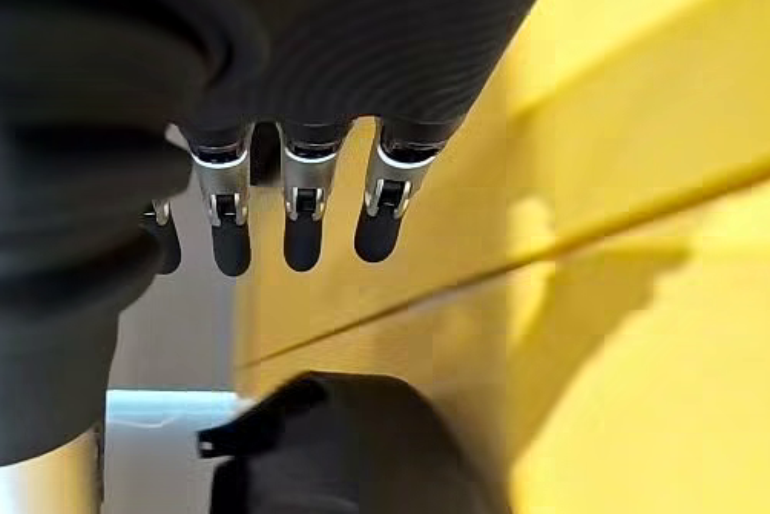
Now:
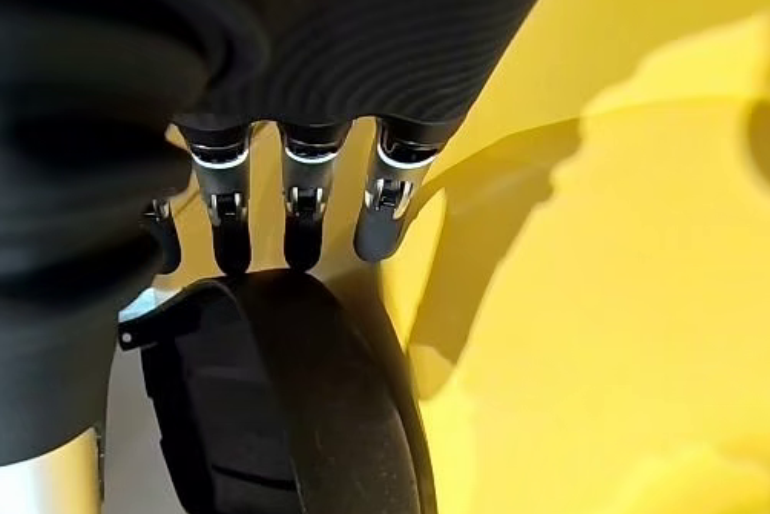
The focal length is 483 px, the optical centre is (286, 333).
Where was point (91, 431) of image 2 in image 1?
on the gripper
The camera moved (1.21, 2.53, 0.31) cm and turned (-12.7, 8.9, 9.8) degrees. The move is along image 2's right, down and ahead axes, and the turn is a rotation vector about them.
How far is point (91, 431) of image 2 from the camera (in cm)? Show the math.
In image 1: it moves with the camera, so can't triangulate
Estimated depth ≈ 7.3 cm
